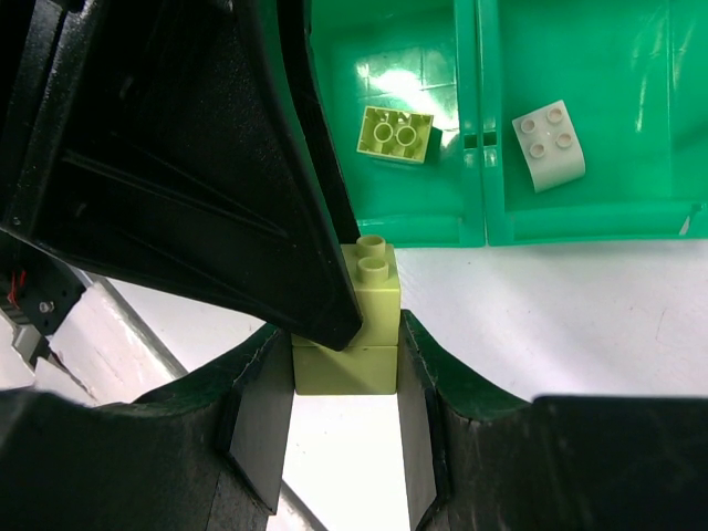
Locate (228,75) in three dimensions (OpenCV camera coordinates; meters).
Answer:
(-0.027, -0.038, 0.088)

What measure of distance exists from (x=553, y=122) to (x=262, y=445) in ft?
0.814

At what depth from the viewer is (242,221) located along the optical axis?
0.334 feet

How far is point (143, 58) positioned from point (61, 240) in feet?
0.140

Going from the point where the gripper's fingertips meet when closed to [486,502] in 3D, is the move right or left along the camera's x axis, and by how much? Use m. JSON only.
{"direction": "right", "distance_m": 0.019}

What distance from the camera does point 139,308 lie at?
40.2 cm

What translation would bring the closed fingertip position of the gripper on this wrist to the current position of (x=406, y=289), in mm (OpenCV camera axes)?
(38, 1, 172)

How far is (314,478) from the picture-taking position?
0.355m

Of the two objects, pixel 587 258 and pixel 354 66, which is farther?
pixel 354 66

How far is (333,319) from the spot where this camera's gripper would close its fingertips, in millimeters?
32

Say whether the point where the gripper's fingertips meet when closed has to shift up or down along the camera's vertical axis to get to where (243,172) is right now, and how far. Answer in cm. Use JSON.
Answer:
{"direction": "up", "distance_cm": 3.9}

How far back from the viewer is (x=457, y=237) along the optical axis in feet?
0.888

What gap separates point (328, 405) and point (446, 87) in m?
0.255

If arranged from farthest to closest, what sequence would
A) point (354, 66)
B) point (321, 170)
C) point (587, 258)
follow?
point (354, 66), point (587, 258), point (321, 170)

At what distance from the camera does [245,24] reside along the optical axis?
0.259 ft

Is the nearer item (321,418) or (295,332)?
(295,332)

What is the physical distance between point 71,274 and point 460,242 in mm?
370

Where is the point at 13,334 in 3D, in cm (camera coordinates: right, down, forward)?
(-37.6, 7.7, 46.3)

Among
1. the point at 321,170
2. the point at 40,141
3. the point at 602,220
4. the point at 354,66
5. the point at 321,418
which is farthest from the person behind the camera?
the point at 321,418

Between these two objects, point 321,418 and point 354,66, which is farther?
point 321,418

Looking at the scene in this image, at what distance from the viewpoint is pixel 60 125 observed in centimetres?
7.9

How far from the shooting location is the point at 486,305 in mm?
304

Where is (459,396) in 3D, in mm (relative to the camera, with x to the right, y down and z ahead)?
(17, 23, 75)

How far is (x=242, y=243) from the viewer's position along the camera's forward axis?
106 mm

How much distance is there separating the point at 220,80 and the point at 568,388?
29.0 cm

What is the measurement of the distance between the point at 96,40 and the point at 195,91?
0.062 feet

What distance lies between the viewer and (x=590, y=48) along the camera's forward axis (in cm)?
27.2
